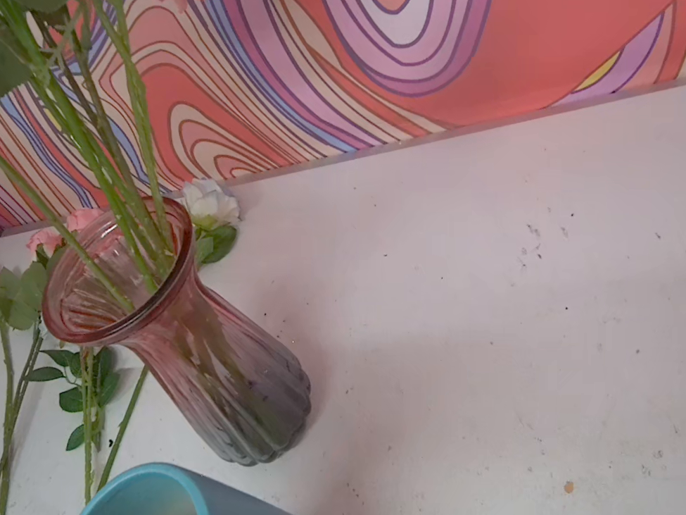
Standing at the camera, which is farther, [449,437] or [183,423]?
[183,423]

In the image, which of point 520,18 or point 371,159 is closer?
point 520,18

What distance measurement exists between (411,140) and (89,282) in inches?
17.56

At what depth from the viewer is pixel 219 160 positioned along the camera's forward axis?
692 mm

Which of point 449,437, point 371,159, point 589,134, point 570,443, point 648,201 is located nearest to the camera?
point 570,443

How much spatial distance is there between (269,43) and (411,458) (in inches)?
18.03

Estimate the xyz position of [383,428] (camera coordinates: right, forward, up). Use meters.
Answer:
(0.034, 0.394, -0.137)

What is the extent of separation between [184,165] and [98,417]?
353 millimetres

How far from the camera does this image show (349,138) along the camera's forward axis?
654 mm

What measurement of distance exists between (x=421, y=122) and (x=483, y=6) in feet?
0.458

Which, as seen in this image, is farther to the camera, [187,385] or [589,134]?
[589,134]

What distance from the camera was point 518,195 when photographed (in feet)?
1.658

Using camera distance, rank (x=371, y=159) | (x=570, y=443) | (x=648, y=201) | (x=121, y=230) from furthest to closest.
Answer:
(x=371, y=159), (x=648, y=201), (x=570, y=443), (x=121, y=230)

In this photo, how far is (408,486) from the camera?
1.179 feet

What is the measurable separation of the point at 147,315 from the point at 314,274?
0.285 meters

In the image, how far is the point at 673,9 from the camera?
1.692ft

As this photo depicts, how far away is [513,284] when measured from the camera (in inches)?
17.40

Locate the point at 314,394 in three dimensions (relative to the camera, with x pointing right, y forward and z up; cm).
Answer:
(-2.7, 43.4, -12.1)

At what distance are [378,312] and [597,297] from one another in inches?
7.68

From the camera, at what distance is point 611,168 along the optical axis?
491 mm

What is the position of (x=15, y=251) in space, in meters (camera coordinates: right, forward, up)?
(-0.507, 0.727, 0.007)

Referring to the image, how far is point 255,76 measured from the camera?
60.4cm

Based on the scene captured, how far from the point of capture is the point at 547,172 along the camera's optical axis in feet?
1.684
